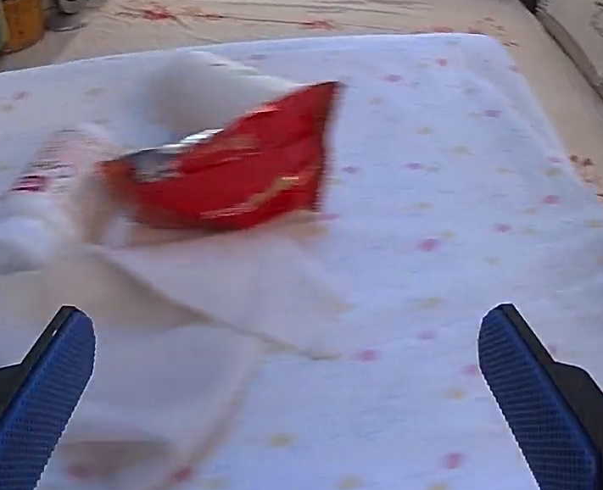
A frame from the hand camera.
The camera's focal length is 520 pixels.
1. Tell me the distance between the camera and the point at (328, 428). Give it in metres.
0.195
2. Depth reading at the point at (85, 336) in metres?
0.109
3. The point at (347, 169) is further than the point at (198, 244) by how much in metres?
0.072
4. Range to the point at (535, 419) in metres?
0.087
5. Report the depth value at the point at (572, 141). Give it in metres.
1.276
6. From this vantage point, how far off is the point at (271, 429) in metres?
0.193
7. For the log: distance between the point at (198, 244) and the point at (328, 428) in metres?
0.098
8. I'd like to know the distance between the point at (535, 419) and the point at (347, 169). Give it in metres.
0.229
